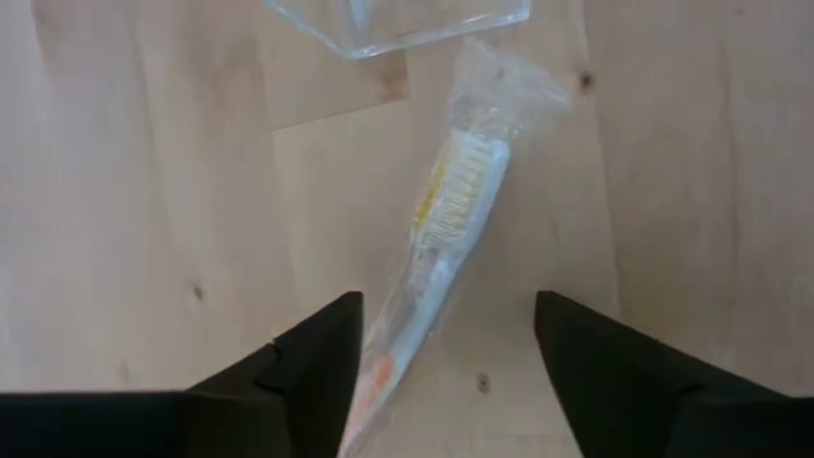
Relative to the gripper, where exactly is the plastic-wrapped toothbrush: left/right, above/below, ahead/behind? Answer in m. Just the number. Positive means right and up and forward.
(+0.011, +0.052, +0.000)
